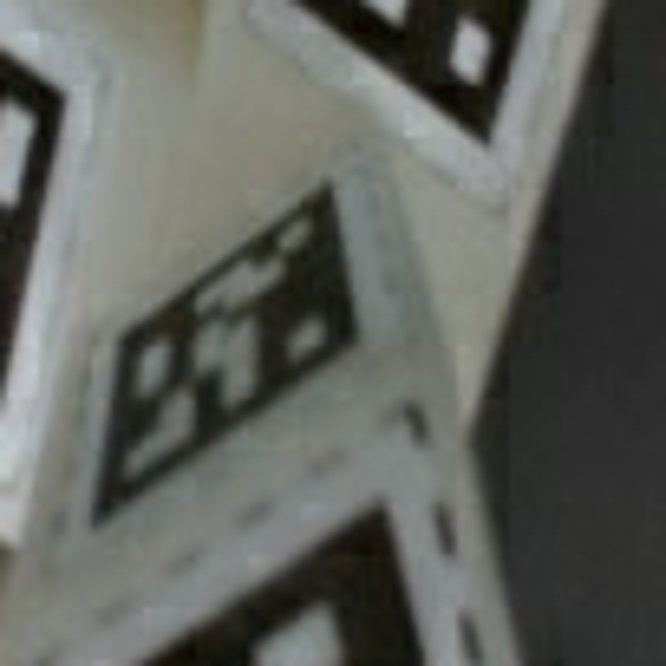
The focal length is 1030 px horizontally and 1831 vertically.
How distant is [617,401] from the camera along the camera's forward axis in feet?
0.688

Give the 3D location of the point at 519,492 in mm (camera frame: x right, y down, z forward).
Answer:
(37, 18, 212)

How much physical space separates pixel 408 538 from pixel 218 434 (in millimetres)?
14

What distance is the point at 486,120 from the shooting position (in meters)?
0.094

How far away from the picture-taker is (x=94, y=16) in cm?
9.1

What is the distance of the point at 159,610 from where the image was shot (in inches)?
2.62

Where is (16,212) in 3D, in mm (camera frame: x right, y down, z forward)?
(-29, -6, 93)

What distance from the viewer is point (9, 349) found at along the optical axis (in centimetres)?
9.6

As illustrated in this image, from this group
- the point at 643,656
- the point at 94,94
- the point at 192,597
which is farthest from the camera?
the point at 643,656

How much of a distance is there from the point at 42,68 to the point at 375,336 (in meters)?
0.038

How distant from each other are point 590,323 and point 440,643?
144 millimetres

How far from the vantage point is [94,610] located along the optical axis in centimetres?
6.6

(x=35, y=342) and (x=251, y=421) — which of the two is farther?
(x=35, y=342)

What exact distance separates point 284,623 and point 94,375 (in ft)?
0.092

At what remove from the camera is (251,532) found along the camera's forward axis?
0.216ft

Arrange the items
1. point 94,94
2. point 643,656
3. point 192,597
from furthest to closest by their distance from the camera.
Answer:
point 643,656 > point 94,94 > point 192,597

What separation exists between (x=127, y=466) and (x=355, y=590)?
18 mm

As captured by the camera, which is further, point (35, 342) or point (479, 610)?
point (35, 342)

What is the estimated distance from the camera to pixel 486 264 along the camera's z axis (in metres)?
0.097

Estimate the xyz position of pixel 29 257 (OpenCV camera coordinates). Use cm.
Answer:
(-2.8, -0.4, 9.4)

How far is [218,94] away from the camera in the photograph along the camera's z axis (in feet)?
0.301

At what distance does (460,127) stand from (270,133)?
0.056 feet
